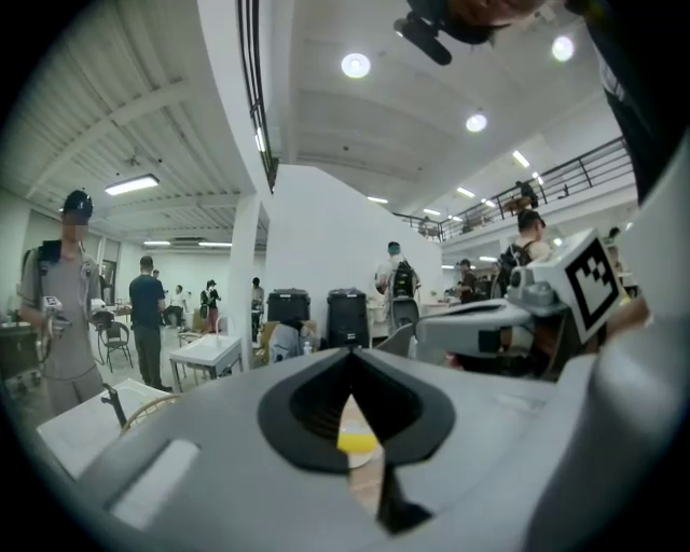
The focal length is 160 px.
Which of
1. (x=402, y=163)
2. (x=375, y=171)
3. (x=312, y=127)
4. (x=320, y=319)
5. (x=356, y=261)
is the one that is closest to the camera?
(x=320, y=319)

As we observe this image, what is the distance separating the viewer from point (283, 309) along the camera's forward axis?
1960mm

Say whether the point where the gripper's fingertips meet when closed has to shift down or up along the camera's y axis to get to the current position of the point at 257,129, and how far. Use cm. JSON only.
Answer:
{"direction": "up", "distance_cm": 207.3}

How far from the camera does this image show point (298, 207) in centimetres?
291.9

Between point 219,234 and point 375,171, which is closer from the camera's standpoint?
point 219,234

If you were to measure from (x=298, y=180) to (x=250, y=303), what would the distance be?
251.8 centimetres

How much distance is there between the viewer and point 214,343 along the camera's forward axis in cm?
128.3

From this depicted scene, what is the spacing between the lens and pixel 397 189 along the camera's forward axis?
712.2 centimetres

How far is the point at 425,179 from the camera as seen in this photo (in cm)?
625.7

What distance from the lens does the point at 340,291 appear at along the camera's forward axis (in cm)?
232.5

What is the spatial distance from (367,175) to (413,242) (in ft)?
14.671

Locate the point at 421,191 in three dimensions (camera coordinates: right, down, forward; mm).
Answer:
(3612, -3682, 6959)

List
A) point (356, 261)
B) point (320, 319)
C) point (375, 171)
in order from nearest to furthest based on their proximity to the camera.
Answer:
point (320, 319)
point (356, 261)
point (375, 171)

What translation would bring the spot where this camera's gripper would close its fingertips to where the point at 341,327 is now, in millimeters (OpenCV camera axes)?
(-69, 757, 2022)

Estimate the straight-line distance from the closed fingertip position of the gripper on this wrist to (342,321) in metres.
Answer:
2.150

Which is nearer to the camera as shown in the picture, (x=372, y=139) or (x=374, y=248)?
(x=374, y=248)

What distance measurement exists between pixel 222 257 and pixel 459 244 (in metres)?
7.817

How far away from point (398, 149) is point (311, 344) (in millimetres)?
6478

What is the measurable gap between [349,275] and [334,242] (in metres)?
0.694

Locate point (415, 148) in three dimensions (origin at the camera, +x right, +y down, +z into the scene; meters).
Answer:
(2.494, -4.280, 4.750)

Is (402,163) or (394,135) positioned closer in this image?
(394,135)

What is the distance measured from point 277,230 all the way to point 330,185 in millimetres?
1446

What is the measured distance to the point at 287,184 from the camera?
2923 mm

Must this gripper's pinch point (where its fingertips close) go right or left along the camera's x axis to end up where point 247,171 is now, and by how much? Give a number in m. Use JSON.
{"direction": "left", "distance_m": 1.089}

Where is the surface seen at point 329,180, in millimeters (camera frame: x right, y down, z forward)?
(-347, -1863, 3201)

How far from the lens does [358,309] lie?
2.224 m

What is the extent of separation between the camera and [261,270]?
15.098 ft
